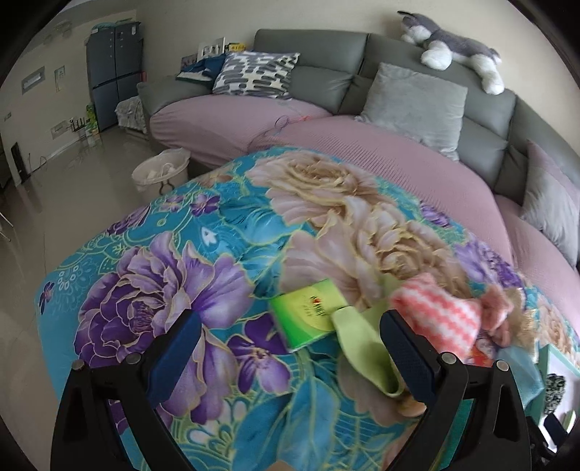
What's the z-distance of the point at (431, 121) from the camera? The point at (431, 121) sits about 57.6 centimetres away.
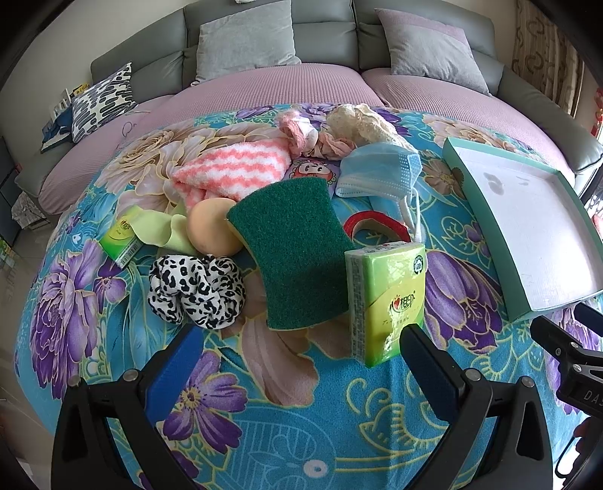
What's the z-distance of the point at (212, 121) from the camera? The point at (212, 121) sits about 34.6 centimetres away.
